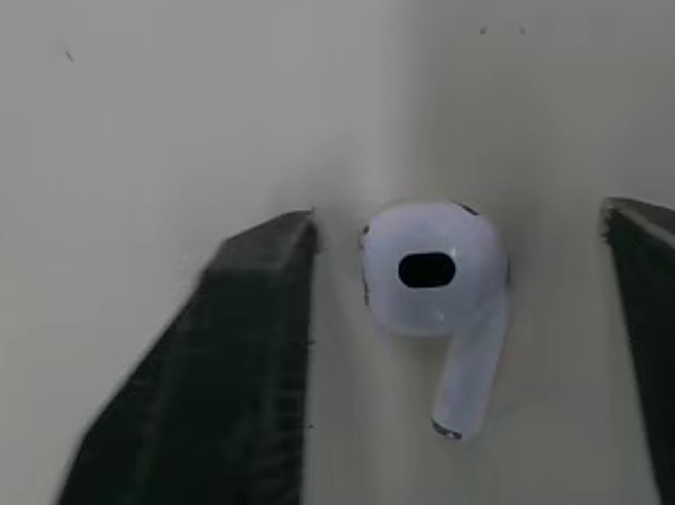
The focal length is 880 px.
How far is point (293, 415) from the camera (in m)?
0.078
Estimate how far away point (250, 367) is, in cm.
6.9
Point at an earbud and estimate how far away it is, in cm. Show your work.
Location: (436, 279)
Edge pixels: (374, 320), (508, 320)
Size in pixels = 508 - 374 = 134 px
Real size ≈ 1.6 cm
Depth = focal length · real size / size in pixels = 880 · 1.6 / 134 = 10.5 cm
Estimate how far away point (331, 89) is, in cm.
10.2
